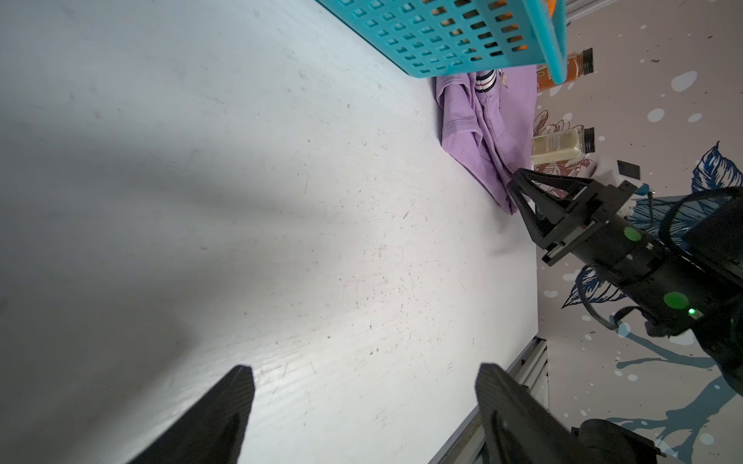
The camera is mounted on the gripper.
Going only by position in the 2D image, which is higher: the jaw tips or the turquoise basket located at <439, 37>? the turquoise basket located at <439, 37>
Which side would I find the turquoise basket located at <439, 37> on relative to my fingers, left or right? right
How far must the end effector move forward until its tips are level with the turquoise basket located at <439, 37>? 135 mm
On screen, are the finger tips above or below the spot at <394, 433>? above
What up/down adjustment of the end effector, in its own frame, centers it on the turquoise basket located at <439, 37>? 114 mm up
